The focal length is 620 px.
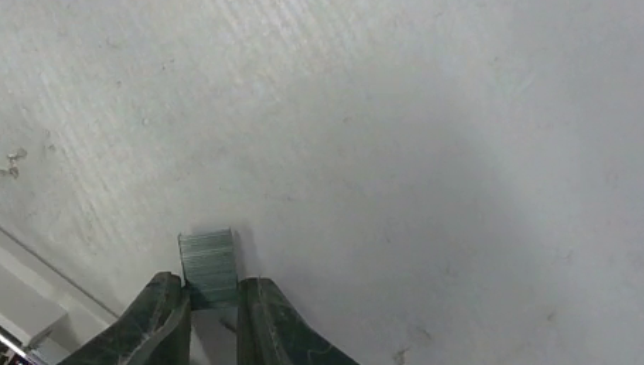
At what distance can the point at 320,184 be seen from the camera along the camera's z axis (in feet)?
0.498

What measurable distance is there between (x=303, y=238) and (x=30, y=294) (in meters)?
0.070

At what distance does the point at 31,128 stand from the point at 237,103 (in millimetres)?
53

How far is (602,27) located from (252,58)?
3.09 inches

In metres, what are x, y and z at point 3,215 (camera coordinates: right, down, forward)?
(-0.084, 0.009, 0.151)

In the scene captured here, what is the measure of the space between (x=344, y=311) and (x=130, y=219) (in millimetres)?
59

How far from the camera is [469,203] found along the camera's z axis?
0.153m

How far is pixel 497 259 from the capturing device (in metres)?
0.154

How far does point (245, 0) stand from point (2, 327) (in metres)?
0.096

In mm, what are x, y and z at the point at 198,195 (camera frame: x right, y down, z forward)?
(-31, 3, 152)

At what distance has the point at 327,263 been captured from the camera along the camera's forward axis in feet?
0.504

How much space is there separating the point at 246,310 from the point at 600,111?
93mm

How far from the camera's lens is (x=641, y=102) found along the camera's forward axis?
151 mm

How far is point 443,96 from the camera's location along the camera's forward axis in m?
0.150

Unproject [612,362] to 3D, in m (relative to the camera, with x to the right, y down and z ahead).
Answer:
(0.069, 0.044, 0.157)

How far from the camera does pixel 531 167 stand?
0.499 ft

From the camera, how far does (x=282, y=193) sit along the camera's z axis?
0.152m

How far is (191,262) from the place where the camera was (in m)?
0.142
